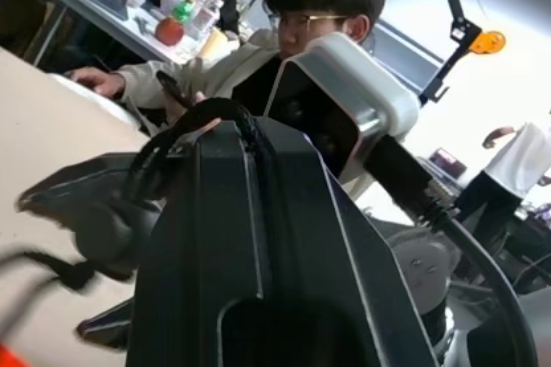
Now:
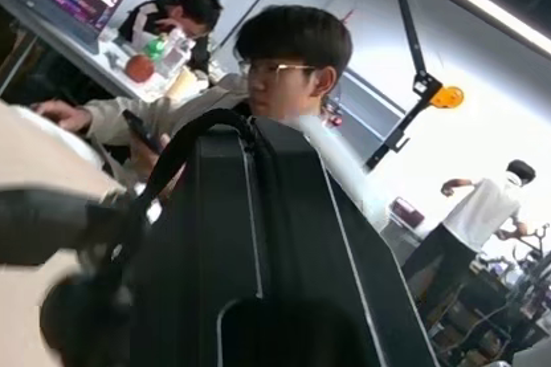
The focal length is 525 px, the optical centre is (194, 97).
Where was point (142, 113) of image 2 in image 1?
[175, 74]
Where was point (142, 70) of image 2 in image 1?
[172, 33]
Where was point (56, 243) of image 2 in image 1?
moved
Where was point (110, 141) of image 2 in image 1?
[145, 104]
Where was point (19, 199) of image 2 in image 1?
moved
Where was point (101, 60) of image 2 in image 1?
[130, 25]
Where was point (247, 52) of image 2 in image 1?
[276, 5]
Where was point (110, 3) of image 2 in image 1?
out of view
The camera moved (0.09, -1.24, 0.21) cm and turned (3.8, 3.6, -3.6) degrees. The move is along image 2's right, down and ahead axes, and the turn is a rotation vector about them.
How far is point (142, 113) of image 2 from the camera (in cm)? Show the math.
In image 1: (175, 74)
Lens distortion: small
Without the rotation = (175, 74) rotated by (-3.8, -3.6, 3.6) degrees = (142, 107)
Disparity in y = 107 - 113 = -6 px, too small to triangulate
Depth ≈ 127.6 cm
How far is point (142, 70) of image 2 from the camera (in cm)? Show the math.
In image 1: (172, 33)
Lens distortion: small
Without the rotation = (172, 33) rotated by (-3.8, -3.6, 3.6) degrees = (142, 66)
Disparity in y = 66 - 70 = -4 px, too small to triangulate
Depth ≈ 161.0 cm
